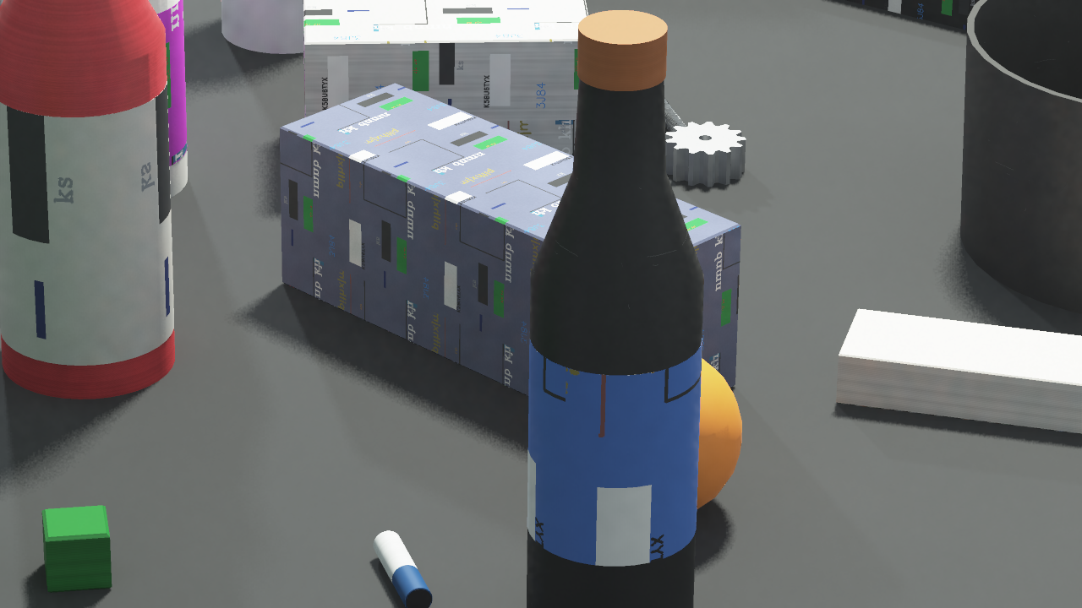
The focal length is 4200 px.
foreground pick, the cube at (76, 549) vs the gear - The cube
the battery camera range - 5.0 feet
